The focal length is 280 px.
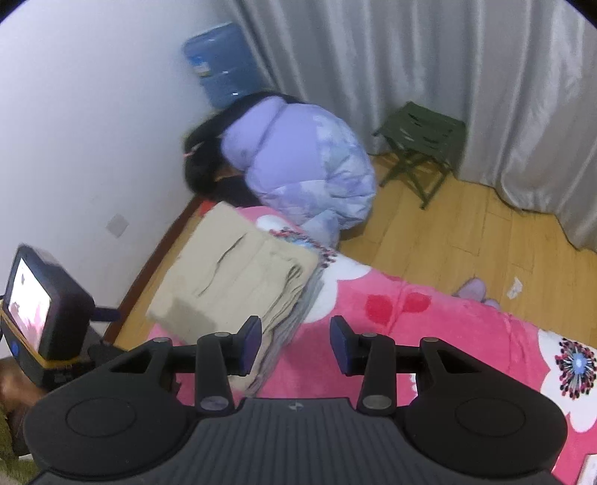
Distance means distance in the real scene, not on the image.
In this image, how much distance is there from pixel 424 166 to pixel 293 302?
1.055m

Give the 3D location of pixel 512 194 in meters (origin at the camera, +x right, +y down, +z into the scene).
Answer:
(0.912, -0.276, 0.899)

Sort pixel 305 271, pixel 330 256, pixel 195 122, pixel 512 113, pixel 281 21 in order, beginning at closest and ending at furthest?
1. pixel 305 271
2. pixel 330 256
3. pixel 512 113
4. pixel 281 21
5. pixel 195 122

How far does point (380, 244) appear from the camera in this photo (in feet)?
3.345

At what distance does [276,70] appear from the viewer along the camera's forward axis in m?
1.044

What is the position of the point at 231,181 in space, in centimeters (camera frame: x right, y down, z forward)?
(-18.3, -22.4, 76.6)

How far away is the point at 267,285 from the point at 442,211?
920 mm

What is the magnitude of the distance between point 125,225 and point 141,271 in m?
0.243

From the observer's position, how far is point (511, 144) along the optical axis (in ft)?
2.519

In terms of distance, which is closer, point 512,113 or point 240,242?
point 240,242

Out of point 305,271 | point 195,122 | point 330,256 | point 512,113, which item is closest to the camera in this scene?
point 305,271

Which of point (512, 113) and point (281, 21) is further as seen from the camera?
point (281, 21)

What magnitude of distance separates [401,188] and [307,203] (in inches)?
23.44

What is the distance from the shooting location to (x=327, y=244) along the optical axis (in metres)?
0.805

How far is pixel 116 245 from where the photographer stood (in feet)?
3.335

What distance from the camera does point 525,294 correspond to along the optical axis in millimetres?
774

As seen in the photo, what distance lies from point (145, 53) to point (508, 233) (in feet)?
5.283

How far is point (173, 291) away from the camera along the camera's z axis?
1.429ft

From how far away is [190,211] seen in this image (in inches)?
51.50

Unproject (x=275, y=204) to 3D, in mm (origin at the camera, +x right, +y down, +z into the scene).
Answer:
(-51, -144, 723)

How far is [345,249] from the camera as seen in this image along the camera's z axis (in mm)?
1044

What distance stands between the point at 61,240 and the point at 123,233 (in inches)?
11.59

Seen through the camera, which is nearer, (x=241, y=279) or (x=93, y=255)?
(x=241, y=279)
